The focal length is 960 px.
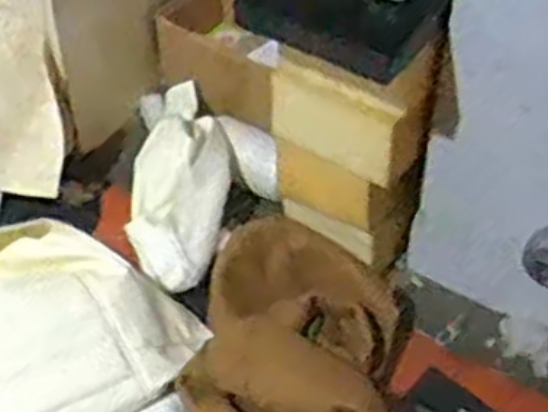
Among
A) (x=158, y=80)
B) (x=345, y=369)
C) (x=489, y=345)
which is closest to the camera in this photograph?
(x=345, y=369)

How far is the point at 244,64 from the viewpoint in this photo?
1.183 metres

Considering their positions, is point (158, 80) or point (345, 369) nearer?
point (345, 369)

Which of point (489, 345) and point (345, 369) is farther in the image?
point (489, 345)

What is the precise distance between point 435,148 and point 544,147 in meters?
0.104

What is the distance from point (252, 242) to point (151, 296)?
0.131 metres

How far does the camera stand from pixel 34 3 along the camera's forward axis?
1.141m

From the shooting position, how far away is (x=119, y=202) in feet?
3.773

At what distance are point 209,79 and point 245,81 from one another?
0.059 m

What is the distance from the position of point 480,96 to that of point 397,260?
0.240 meters

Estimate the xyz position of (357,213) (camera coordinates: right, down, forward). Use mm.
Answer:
(92, 9, 1068)

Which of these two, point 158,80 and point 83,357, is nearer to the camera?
point 83,357

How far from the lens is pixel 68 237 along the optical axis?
1054mm

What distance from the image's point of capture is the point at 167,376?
0.944 metres

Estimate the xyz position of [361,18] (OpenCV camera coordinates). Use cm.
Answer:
(8.0, -17.1, 90.7)

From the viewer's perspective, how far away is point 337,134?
1021mm

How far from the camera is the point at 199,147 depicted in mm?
1165

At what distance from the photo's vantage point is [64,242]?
1.048 metres

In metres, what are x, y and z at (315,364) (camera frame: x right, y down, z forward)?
(0.039, 0.150, 0.900)

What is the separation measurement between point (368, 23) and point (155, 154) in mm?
352

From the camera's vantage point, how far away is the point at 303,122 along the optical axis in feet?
3.421

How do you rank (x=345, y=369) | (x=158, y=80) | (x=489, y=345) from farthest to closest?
(x=158, y=80), (x=489, y=345), (x=345, y=369)

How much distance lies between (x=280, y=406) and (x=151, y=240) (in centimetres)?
29.4
